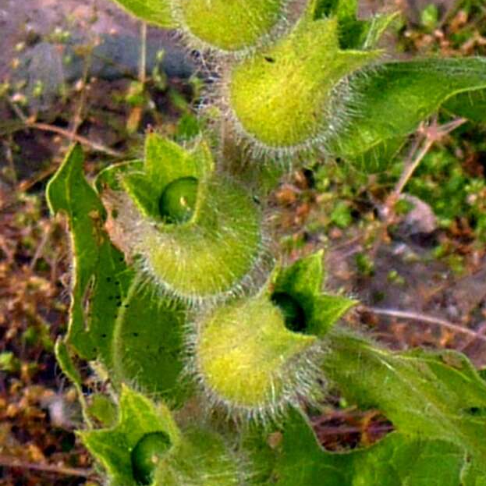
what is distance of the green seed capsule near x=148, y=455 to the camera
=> 204 mm
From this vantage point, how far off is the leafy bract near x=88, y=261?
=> 229 mm
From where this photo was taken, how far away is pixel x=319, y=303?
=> 202 mm
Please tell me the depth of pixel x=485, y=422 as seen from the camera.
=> 215 mm
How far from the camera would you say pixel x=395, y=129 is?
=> 213 mm
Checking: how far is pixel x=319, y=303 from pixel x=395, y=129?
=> 26 mm
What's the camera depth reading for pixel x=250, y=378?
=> 208 mm
